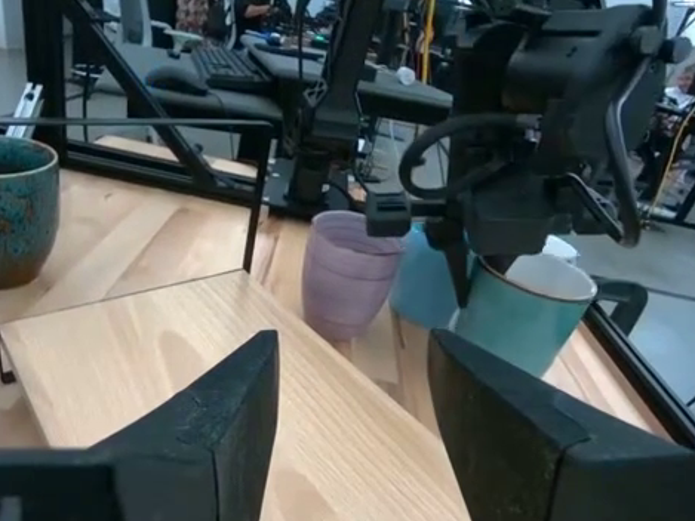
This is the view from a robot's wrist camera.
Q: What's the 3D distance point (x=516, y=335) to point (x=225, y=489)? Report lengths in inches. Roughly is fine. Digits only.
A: 14
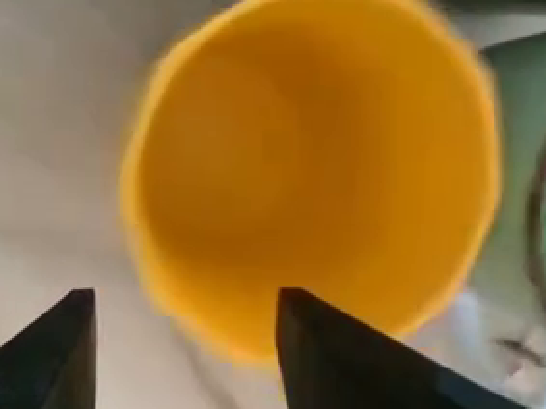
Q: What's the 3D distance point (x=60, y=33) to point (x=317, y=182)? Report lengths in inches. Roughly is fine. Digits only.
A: 4
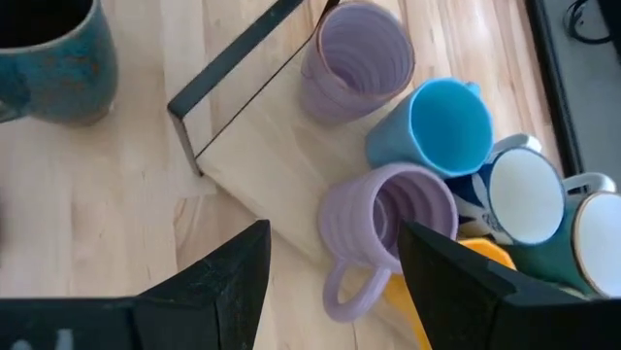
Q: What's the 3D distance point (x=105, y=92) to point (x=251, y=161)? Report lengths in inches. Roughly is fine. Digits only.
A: 6
